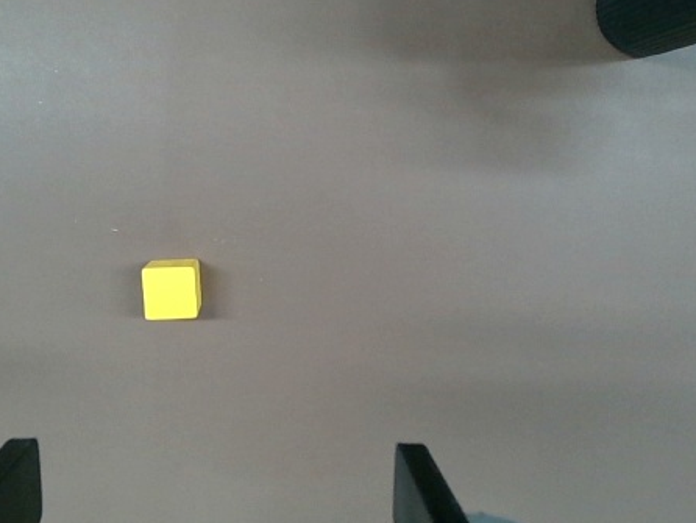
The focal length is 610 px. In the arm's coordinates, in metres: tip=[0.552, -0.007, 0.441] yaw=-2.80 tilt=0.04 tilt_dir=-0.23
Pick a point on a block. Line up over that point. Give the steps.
Block: pixel (170, 281)
Where the gripper would land: (262, 255)
Offset right in the image: about -0.084 m
Offset up in the image: about -0.017 m
Image right, in the arm's axes = (cos(yaw), sin(yaw)) = (cos(-2.80), sin(-2.80)) = (-0.942, -0.335)
Image up, in the arm's axes = (-sin(yaw), cos(yaw)) = (0.335, -0.942)
Move = offset right * image right + offset up * image up = -0.084 * (-0.942, -0.335) + (-0.017) * (0.335, -0.942) = (0.073, 0.044) m
Target = tip + move = (0.552, -0.007) + (0.073, 0.044) = (0.625, 0.037) m
Distance to move = sqrt(0.073^2 + 0.044^2) = 0.085 m
Already lined up (within 0.02 m)? 0.085 >= 0.02, so no
